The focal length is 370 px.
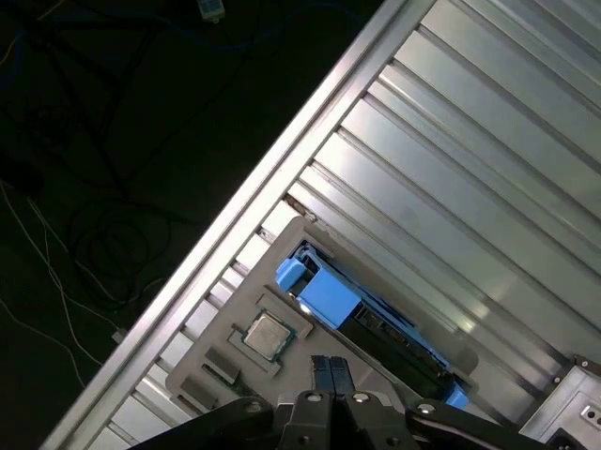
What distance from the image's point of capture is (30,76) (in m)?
1.170

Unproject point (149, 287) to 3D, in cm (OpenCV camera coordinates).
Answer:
(-48.7, 18.6, 119.7)

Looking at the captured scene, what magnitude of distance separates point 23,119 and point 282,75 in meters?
0.844

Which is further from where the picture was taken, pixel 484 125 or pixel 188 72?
pixel 188 72

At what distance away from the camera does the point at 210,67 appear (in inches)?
45.94

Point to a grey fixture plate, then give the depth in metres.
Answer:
[268, 276], 0.342 metres

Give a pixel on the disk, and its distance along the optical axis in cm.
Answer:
(324, 298), 18.9 cm

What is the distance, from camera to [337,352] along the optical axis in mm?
341

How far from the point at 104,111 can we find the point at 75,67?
0.544 feet

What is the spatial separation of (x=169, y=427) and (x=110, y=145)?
1.059m

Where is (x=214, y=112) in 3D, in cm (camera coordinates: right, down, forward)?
(-27.2, -37.0, 117.2)

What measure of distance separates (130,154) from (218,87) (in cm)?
35.0

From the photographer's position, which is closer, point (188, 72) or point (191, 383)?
point (191, 383)

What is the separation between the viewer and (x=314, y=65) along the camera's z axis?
1.167 meters

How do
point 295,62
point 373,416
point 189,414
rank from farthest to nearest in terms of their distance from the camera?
point 295,62
point 189,414
point 373,416

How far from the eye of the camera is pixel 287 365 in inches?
13.46

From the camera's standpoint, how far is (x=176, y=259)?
1.191 meters

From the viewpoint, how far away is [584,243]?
341 mm

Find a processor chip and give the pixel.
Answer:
(268, 334)

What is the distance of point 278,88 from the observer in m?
1.169
